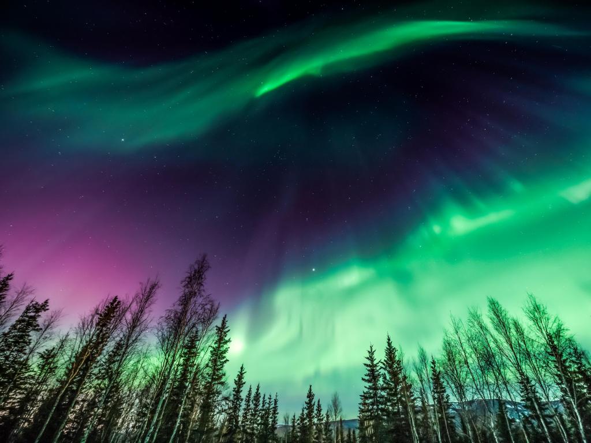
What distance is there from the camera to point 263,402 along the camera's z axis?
52688mm

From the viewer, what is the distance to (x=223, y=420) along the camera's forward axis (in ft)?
119

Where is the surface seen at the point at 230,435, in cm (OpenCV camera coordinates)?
(-891, 2942, 3356)

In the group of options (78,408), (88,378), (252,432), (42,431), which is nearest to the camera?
(42,431)

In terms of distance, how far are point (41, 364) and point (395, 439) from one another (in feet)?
134

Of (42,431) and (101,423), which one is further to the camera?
(101,423)

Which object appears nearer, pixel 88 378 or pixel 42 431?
pixel 42 431

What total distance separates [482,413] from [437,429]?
5.75 metres

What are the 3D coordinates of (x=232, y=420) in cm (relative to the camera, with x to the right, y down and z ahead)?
(-915, 2904, 3572)

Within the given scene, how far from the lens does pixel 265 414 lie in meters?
50.2

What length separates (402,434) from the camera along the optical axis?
27969 mm

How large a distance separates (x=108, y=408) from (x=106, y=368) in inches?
145

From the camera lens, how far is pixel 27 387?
27250 millimetres

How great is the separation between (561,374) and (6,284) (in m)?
47.4

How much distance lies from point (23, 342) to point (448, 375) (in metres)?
44.5

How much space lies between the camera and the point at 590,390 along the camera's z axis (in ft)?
88.9

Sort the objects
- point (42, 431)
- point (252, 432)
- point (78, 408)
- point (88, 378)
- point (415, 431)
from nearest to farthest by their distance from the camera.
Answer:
1. point (42, 431)
2. point (88, 378)
3. point (415, 431)
4. point (78, 408)
5. point (252, 432)

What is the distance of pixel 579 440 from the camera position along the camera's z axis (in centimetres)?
3192

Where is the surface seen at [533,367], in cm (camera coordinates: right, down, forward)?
(1802, 1108, 1852)

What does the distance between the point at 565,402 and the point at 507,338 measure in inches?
364

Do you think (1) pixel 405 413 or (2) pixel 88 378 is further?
(1) pixel 405 413

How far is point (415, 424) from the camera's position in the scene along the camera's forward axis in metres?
32.2

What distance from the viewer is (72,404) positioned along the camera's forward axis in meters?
14.8
